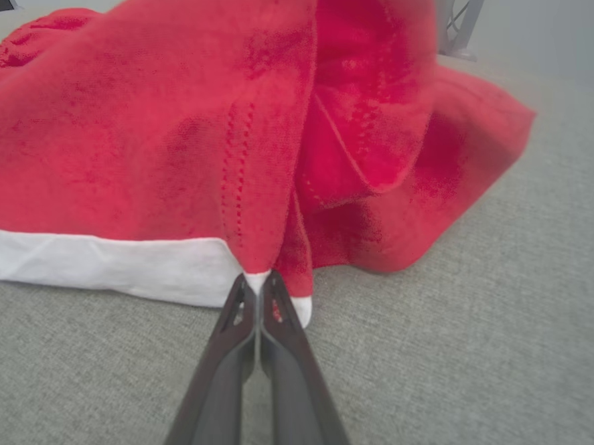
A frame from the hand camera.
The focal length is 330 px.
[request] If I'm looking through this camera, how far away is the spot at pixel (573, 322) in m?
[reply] ~0.124 m
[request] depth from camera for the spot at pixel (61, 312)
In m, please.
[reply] ~0.124 m
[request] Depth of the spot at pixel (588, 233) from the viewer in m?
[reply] ~0.149 m
